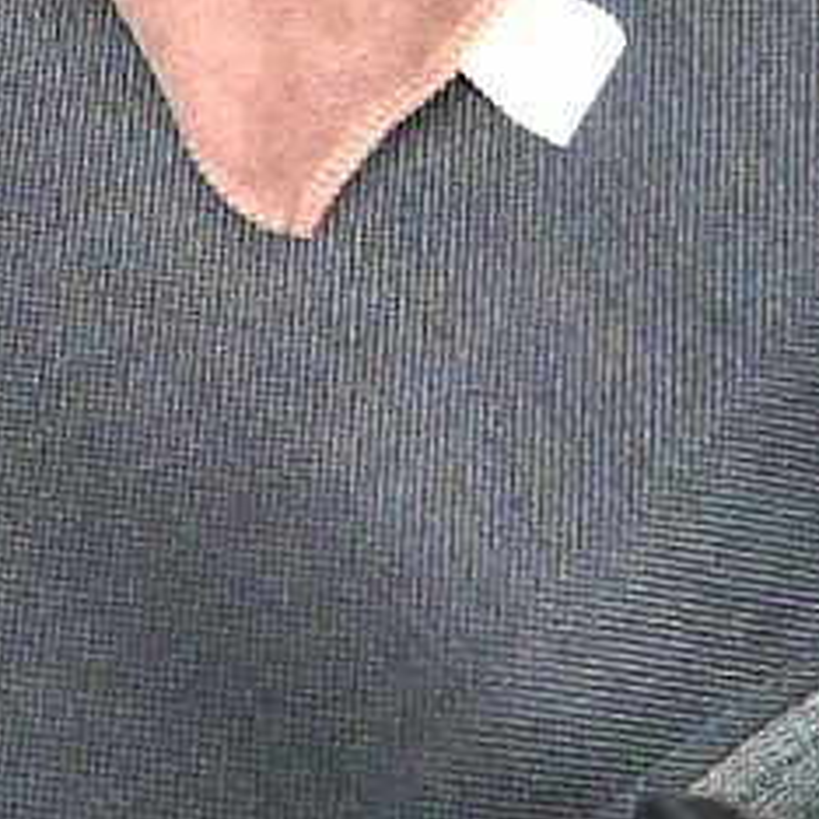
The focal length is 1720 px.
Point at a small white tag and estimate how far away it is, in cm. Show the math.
Location: (544, 57)
Edges: (507, 111), (581, 1)
Apparent size = √((581 − 507)² + (111 − 1)²) = 133 px
Actual size ≈ 2.8 cm
Depth = focal length × actual size / apparent size = 1720 × 2.8 / 133 = 36.2 cm
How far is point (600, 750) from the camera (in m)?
0.31
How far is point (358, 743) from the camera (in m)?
0.31
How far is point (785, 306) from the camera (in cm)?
33.2
